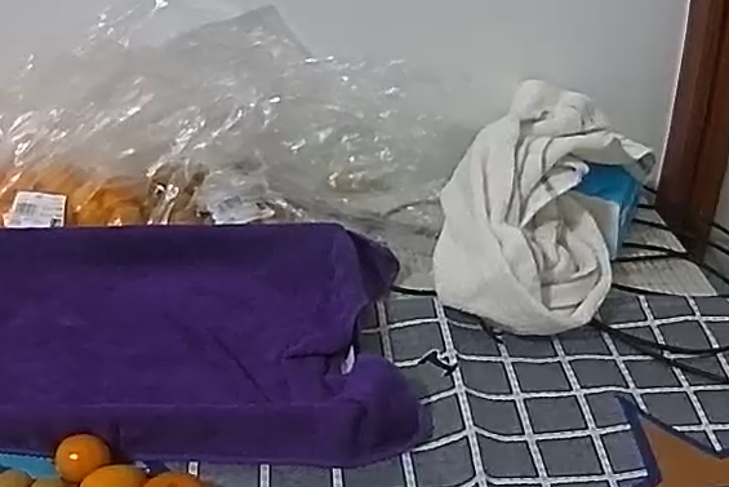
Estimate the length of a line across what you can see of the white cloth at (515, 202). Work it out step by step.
Real span: about 12.7 cm
Endpoints: (448, 182), (601, 229)
Span in the image = sqrt((601 - 448)^2 + (229 - 182)^2) = 160 px
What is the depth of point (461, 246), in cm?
58.4
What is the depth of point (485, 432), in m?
0.481
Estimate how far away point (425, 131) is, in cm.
69.8
